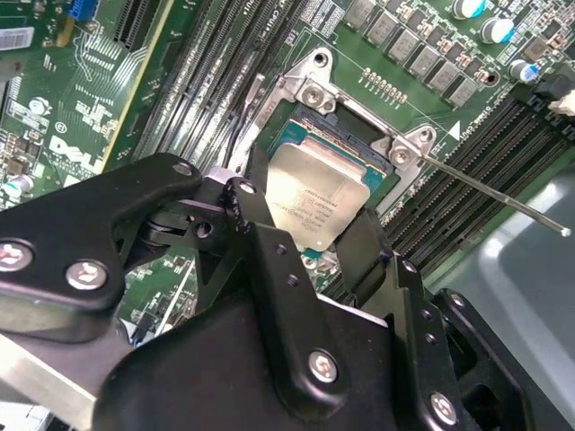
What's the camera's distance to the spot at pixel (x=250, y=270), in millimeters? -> about 82 millimeters
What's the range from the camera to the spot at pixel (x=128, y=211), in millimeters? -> about 80 millimeters
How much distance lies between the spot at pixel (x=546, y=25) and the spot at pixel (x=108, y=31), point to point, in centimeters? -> about 17.1 centimeters
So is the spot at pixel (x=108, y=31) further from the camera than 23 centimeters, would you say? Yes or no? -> no
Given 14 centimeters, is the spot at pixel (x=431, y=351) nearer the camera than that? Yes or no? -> yes
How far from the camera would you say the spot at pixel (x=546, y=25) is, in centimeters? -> about 13.4 centimeters
